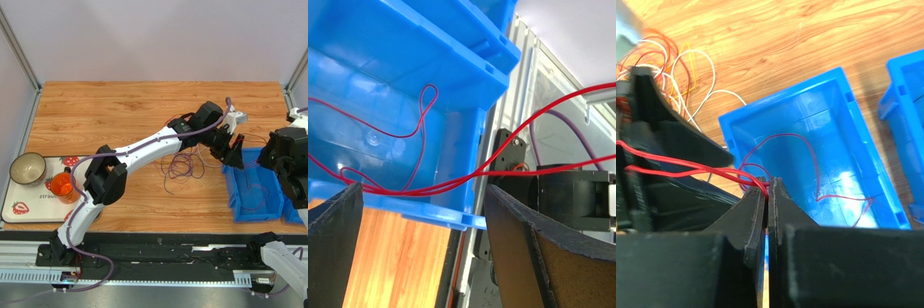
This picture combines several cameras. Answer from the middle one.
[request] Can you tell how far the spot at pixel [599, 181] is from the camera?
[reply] 32.8 centimeters
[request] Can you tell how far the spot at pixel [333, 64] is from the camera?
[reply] 26.5 centimeters
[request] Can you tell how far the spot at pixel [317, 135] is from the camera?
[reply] 25.0 centimeters
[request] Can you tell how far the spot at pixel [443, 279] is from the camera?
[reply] 36.6 centimeters
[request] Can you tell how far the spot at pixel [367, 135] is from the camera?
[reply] 28.8 centimeters
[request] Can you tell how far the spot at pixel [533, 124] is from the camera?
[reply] 51.3 centimeters
